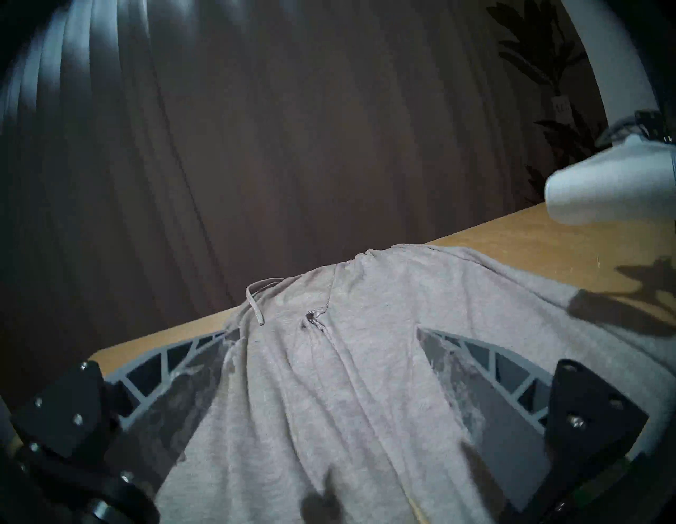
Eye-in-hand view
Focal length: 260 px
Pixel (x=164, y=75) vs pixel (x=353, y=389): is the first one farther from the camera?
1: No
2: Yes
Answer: 2
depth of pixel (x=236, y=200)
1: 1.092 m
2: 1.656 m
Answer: 1
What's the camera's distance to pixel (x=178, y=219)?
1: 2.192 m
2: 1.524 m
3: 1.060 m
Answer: 3
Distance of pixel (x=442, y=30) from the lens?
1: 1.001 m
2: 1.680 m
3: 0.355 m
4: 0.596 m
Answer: 1
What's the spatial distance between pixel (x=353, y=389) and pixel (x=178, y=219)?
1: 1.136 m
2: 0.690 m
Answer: 1
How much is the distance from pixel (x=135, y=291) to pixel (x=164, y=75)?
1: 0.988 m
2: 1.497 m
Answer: 1
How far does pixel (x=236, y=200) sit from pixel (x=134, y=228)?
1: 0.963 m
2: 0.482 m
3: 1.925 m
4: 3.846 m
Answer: 2
